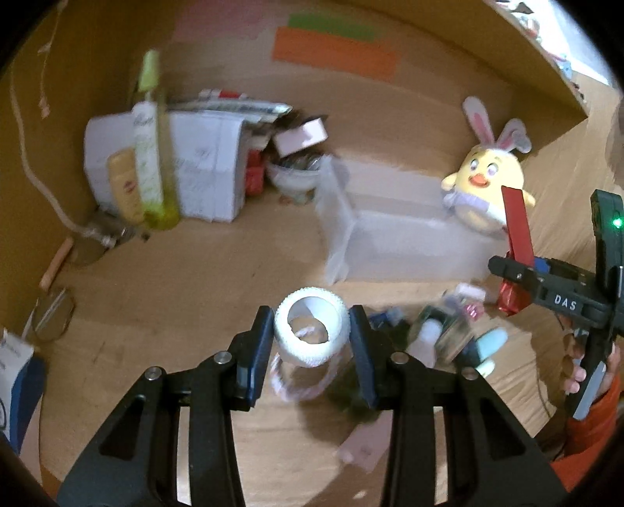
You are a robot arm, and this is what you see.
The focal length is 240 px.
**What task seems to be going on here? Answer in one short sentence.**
Small items on a wooden surface seem to be getting picked up and tidied using hand-held grippers.

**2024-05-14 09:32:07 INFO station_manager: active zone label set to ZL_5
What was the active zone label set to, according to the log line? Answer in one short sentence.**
The active zone label was set to ZL_5.

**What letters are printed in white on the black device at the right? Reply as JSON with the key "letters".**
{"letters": "DAS"}

**Determine the additional camera distance of the spot at [431, 191] over the tall green bottle at [150, 155]. Use cm. Number only.**
15.8

**Can you tell how far the spot at [272, 245] is from the camera? Use cm. Number only.**
27.6

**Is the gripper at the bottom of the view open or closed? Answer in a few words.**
Closed around a white roll

